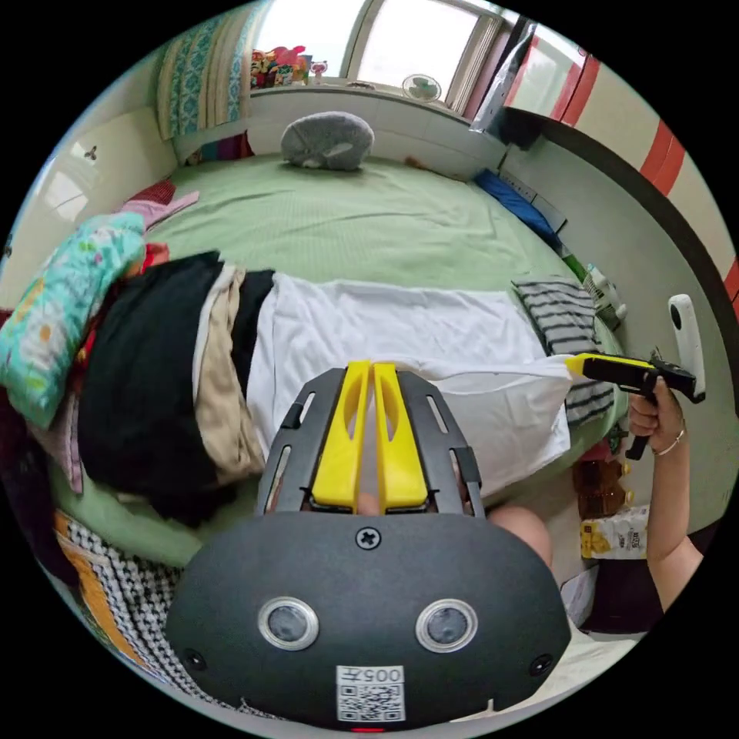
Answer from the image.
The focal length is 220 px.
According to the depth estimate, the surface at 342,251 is 43.8 cm from the camera.
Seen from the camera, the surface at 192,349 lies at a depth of 19.5 cm.
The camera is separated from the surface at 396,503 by 6.2 cm.
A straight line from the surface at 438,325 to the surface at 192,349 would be 40.1 cm long.
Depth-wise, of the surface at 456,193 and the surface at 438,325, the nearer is the surface at 438,325.
